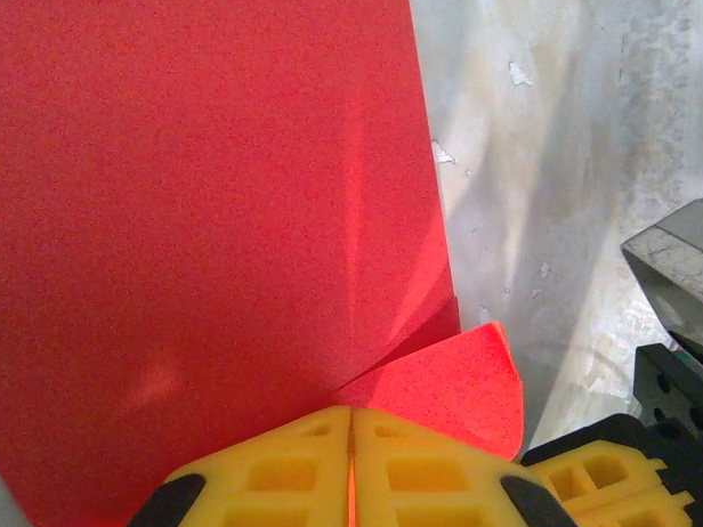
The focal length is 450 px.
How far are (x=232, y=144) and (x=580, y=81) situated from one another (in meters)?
0.17

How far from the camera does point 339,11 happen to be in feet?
0.29

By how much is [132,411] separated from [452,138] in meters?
0.10

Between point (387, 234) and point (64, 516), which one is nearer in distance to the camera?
point (64, 516)

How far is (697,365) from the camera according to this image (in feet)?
0.49

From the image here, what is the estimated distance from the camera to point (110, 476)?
2.55 inches

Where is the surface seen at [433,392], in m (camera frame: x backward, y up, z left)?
(-0.109, -0.031, -0.020)

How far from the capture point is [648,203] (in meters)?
0.28

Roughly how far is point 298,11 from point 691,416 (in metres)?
0.16

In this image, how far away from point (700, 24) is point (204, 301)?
45.0 centimetres

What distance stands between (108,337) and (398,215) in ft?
0.22

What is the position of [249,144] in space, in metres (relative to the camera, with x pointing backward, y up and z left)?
(-0.077, 0.020, 0.018)

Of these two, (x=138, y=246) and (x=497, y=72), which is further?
(x=497, y=72)

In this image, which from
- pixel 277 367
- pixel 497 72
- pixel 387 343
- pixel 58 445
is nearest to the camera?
pixel 58 445

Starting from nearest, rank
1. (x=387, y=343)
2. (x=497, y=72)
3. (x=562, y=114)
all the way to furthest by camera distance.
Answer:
1. (x=387, y=343)
2. (x=497, y=72)
3. (x=562, y=114)

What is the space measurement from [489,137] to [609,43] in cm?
12.3

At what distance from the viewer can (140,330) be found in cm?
6.6

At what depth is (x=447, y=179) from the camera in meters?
0.12

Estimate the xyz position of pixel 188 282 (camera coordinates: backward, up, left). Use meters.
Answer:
(-0.071, -0.003, 0.026)

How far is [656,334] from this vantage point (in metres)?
0.33

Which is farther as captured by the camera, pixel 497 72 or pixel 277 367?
pixel 497 72

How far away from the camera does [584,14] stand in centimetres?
18.1

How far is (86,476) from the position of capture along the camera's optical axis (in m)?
0.06
